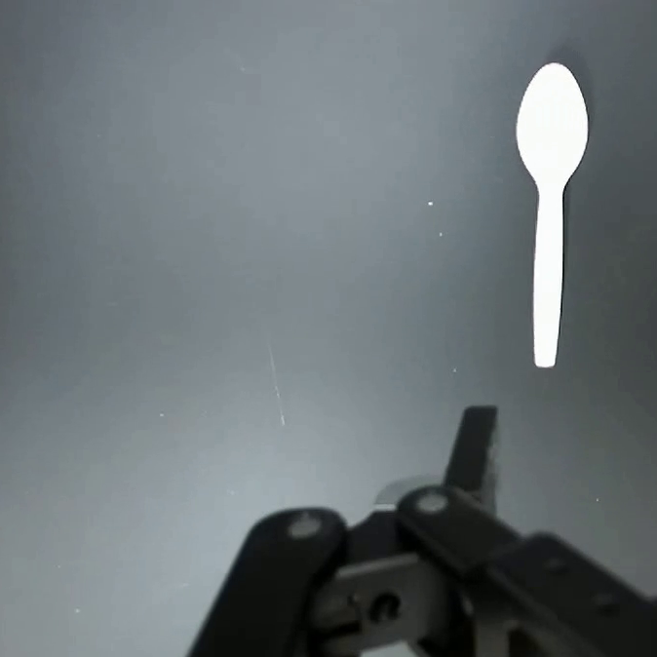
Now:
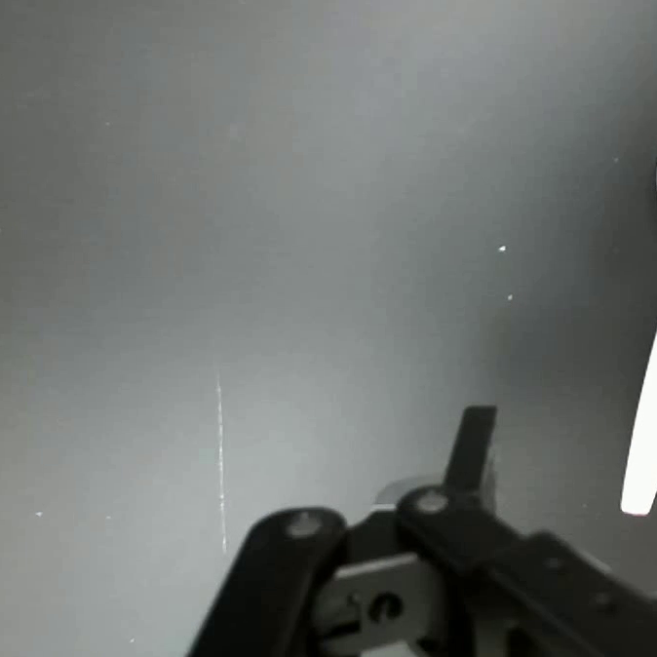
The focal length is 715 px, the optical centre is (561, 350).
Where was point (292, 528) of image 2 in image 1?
on the gripper
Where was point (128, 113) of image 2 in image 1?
[179, 145]
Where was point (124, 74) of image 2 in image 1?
[174, 121]
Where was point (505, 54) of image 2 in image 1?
[410, 77]
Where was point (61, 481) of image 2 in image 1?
[168, 388]
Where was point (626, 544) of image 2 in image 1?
[541, 387]
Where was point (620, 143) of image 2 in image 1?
[492, 124]
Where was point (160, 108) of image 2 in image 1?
[199, 139]
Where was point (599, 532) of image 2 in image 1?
[522, 381]
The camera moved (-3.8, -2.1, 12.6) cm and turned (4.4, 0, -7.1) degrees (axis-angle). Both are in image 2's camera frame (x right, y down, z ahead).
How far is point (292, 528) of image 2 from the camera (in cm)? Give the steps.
Same point in image 1: it moves with the camera, so can't triangulate
Depth ≈ 10.5 cm
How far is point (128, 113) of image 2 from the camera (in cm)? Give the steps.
Same point in image 1: (179, 145)
Lens distortion: small
Corrected for the turn = (179, 145) rotated by (-4.4, 0, 7.1) degrees = (211, 159)
Parallax in x = 211 − 128 = 83 px
Pixels from centre = 211 − 561 = -350 px
Depth = (focal length × move right − pixels from centre × move ahead) / parallax = (715 × (-3.8) − (-350) × 12.6) / 83 = (-2717 − (-4410)) / 83 = 1693 / 83 = 20.4 cm
